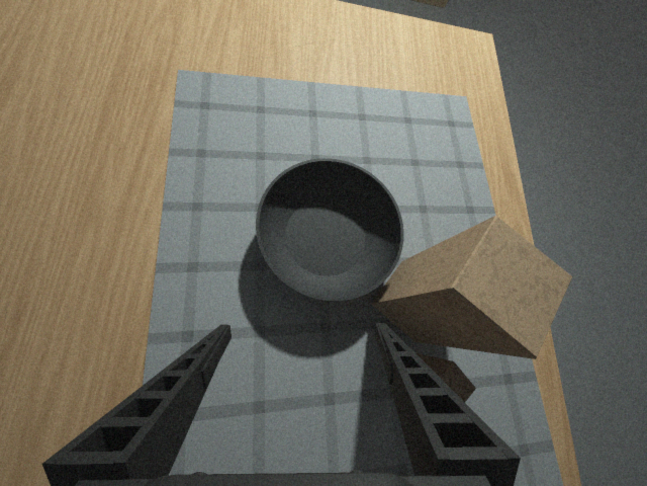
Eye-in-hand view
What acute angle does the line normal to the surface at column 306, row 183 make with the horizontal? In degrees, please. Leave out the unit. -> 44
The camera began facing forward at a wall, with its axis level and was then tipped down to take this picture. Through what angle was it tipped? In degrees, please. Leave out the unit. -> 71
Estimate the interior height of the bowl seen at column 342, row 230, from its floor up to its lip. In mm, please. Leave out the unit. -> 30
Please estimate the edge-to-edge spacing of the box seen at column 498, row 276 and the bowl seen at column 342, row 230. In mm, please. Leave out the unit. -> 8
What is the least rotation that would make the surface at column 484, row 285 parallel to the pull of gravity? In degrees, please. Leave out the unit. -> 90
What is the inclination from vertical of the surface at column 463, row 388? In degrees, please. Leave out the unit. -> 90
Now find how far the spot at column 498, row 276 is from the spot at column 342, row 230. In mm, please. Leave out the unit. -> 132
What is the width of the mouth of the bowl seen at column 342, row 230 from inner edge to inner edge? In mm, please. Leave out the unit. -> 110
